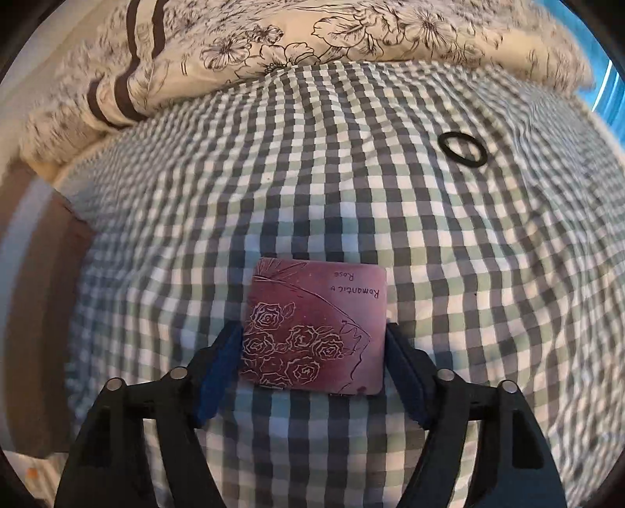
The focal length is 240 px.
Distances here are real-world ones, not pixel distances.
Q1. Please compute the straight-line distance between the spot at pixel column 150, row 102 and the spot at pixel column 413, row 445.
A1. 474 mm

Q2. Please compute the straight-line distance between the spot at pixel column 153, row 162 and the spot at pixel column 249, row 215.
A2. 171 mm

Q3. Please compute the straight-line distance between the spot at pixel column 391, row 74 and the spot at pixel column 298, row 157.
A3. 170 mm

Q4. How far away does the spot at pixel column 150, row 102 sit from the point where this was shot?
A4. 246 mm

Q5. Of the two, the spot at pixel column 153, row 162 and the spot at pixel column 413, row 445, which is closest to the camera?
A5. the spot at pixel column 413, row 445

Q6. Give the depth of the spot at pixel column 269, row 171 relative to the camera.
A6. 164 mm

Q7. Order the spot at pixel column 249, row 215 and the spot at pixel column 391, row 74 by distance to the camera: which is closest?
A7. the spot at pixel column 249, row 215

